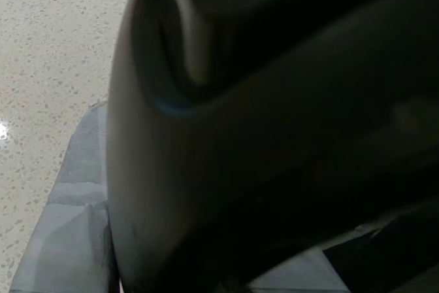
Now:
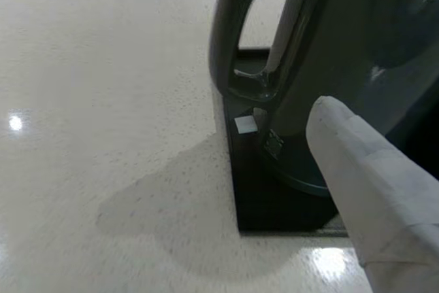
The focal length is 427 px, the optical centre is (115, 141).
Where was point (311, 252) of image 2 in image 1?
out of view
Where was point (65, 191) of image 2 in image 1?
out of view
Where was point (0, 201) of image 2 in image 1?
out of view
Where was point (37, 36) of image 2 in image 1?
out of view
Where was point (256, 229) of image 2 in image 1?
out of view
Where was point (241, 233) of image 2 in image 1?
out of view
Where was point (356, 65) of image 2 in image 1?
out of view
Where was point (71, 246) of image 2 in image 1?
out of view
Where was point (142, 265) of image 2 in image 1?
out of view
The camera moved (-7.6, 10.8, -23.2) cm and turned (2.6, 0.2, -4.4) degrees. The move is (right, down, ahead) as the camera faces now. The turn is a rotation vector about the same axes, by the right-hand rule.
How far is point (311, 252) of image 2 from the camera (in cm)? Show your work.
Match in image 1: out of view, so can't triangulate
Estimated depth ≈ 39.4 cm
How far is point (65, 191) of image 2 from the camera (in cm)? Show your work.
Match in image 1: out of view, so can't triangulate
Estimated depth ≈ 45.4 cm
